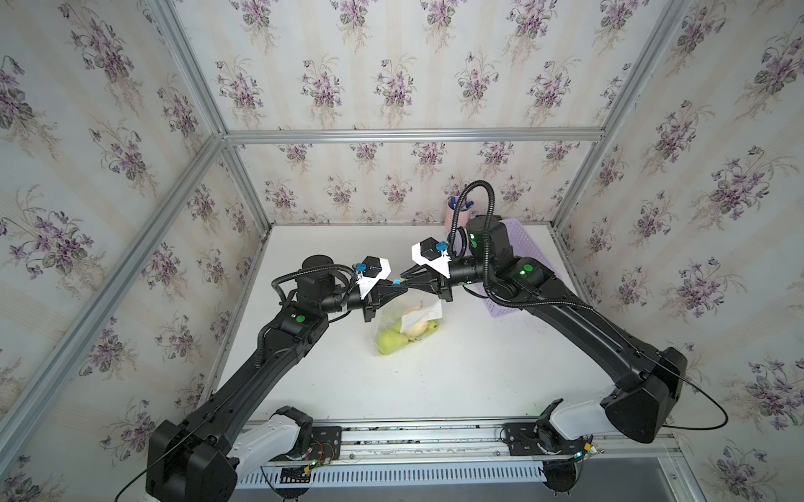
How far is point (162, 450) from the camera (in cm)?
38.0
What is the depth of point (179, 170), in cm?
80.3
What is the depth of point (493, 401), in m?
0.82
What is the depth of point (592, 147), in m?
1.01
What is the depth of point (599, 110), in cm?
93.3
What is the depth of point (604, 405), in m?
0.49
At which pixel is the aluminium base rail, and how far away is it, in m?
(329, 444), 0.732 m
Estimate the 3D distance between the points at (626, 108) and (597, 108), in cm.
7.3
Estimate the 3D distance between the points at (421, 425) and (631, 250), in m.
0.78
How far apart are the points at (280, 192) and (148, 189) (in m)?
0.47
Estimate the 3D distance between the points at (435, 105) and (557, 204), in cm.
63.9
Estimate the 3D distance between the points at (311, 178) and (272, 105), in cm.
26.6
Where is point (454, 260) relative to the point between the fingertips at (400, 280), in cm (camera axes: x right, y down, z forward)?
10.2, -4.3, -6.4
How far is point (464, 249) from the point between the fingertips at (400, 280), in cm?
14.7
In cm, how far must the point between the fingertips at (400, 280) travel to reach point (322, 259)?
16.8
